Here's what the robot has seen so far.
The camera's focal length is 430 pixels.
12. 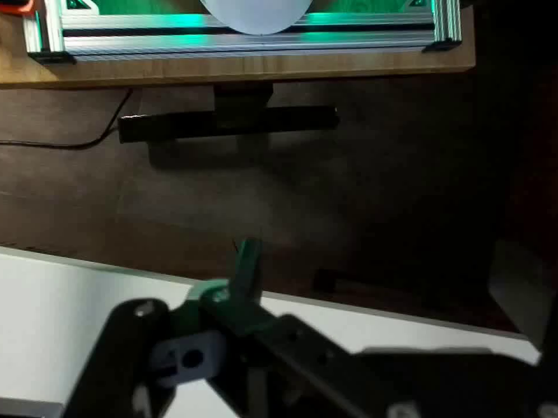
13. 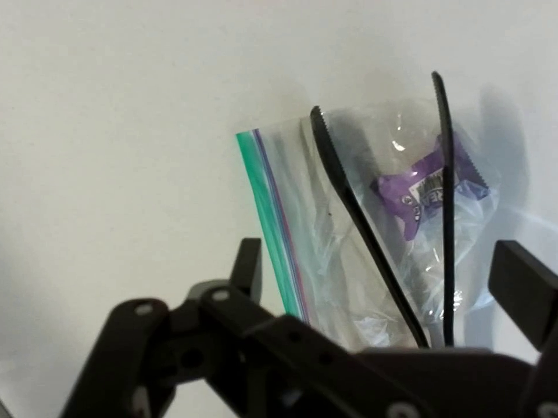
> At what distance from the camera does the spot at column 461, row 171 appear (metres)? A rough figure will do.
0.3 m
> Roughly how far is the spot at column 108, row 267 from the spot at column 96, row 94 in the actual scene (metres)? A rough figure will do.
0.1 m
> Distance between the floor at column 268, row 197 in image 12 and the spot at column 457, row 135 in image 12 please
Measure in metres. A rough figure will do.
0.7 m
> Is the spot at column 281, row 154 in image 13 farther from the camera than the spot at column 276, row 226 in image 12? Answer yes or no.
No
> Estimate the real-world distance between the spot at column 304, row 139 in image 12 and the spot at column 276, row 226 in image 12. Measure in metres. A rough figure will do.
0.3 m
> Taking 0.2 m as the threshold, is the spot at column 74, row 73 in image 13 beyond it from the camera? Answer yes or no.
Yes
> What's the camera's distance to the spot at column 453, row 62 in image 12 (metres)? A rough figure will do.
0.6 m
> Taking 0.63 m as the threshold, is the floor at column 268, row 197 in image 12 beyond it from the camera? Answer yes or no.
Yes
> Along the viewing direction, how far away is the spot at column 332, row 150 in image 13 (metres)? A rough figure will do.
0.3 m
